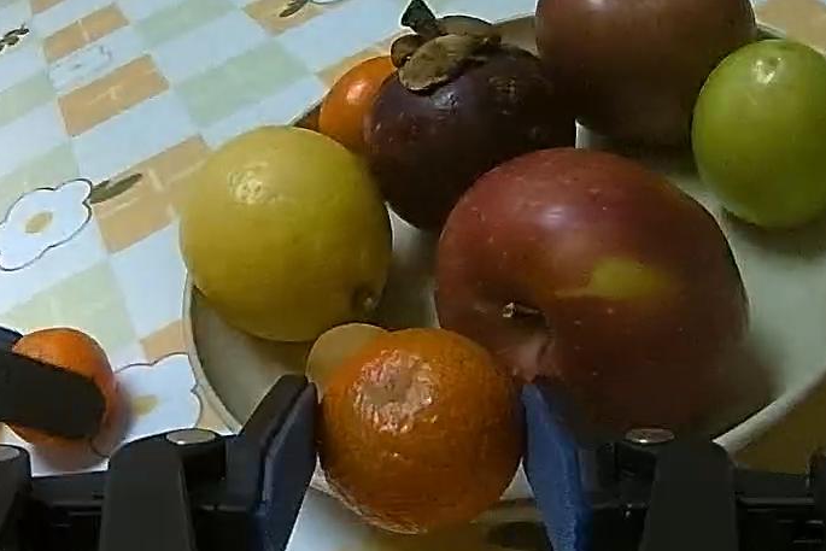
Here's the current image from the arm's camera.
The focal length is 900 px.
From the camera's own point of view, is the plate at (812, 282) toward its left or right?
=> right
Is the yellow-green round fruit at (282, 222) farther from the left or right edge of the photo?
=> right
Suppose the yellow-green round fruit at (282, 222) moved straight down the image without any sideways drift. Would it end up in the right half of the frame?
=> no
